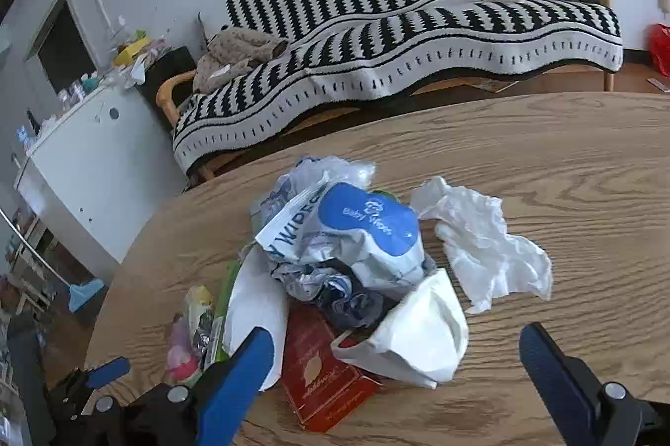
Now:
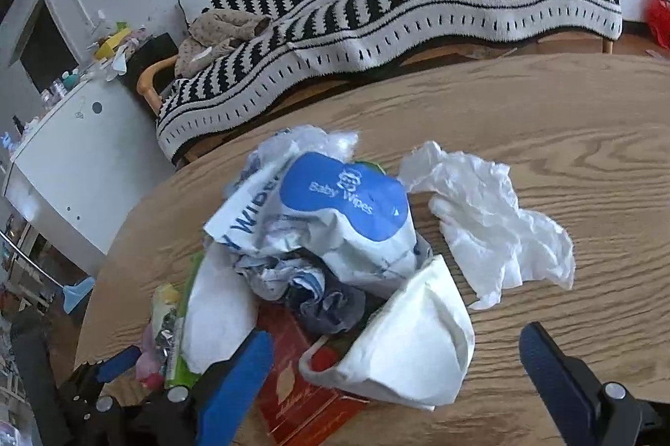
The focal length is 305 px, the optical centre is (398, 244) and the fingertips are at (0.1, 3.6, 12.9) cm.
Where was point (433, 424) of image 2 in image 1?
[434, 405]
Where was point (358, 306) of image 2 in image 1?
[377, 307]
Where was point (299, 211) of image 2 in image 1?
[335, 229]
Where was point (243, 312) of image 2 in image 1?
[278, 311]
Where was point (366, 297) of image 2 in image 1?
[383, 299]
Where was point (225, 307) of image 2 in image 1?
[262, 307]
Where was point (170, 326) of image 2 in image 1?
[206, 324]
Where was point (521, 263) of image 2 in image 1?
[508, 278]
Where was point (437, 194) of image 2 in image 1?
[442, 221]
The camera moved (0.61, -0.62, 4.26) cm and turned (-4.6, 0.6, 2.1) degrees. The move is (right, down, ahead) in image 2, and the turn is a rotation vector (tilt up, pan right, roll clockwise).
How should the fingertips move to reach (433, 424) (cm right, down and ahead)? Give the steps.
In image 1: (434, 405)
Lens distortion: large, but it mostly cancels out here
With the camera's turn undone = (434, 405) rotated by (4.6, -0.6, -2.1) degrees = (435, 373)
Parallax in y = 373 − 424 = -51 px
Pixels from centre = 373 − 244 = 129 px
Depth = (focal length × move down − pixels from centre × move ahead) / parallax = (305 × (-0.62) − 129 × 4.26) / (-51) = (-189.1 − 549.54) / (-51) = -738.64 / (-51) = 14.5 cm
Right of the camera ≈ 2.0 cm
Down from the camera ≈ 9.9 cm
Offset = (right, down, depth) − fingertips = (2.0, 9.9, 14.5) − (0.1, 3.6, 12.9) = (1.9, 6.3, 1.6) cm
Would closing now pinch that exact spot? no
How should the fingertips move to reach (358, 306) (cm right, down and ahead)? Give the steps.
In image 1: (377, 307)
Lens distortion: small
With the camera's turn undone = (377, 307) rotated by (4.6, -0.6, -2.1) degrees = (376, 283)
Parallax in y = 283 − 306 = -23 px
Pixels from centre = 283 − 244 = 39 px
Depth = (focal length × move down − pixels from centre × move ahead) / parallax = (305 × (-0.62) − 39 × 4.26) / (-23) = (-189.1 − 166.14) / (-23) = -355.24 / (-23) = 15.4 cm
Right of the camera = (x − centre x) × depth / focal length = (358 − 398) × 15.4 / 305 = -2.0 cm
Down from the camera = (y − centre y) × depth / focal length = (306 − 244) × 15.4 / 305 = 3.1 cm
Offset = (right, down, depth) − fingertips = (-2.0, 3.1, 15.4) − (0.1, 3.6, 12.9) = (-2.1, -0.5, 2.5) cm
Would closing now pinch that exact spot? no
